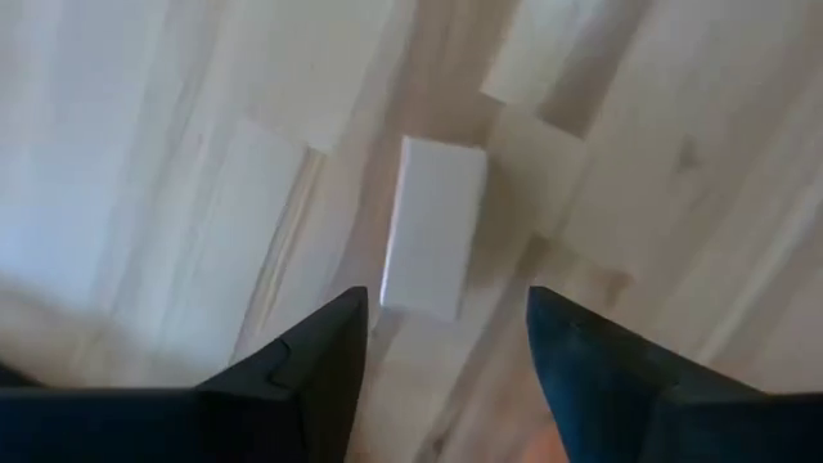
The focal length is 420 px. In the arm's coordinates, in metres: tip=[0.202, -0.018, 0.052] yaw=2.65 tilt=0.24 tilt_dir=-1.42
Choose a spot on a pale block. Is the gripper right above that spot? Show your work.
Pale block: at (435, 245)
Where the gripper would land: (459, 269)
Error right in the picture: about -0.009 m
Error up in the picture: about 0.009 m
Picture right, in the arm's axes = (cos(yaw), sin(yaw)) = (cos(2.65), sin(2.65)) = (-0.882, 0.472)
Picture up, in the arm's axes = (-sin(yaw), cos(yaw)) = (-0.472, -0.882)
Move = error right * picture right + error up * picture up = -0.009 * (-0.882, 0.472) + 0.009 * (-0.472, -0.882) = (0.004, -0.012) m
New position = tip + move = (0.202, -0.018) + (0.004, -0.012) = (0.206, -0.030) m
Length of the move = sqrt(0.004^2 + (-0.012)^2) = 0.013 m
Lined up (within 0.02 m)? 0.013 < 0.02, so yes
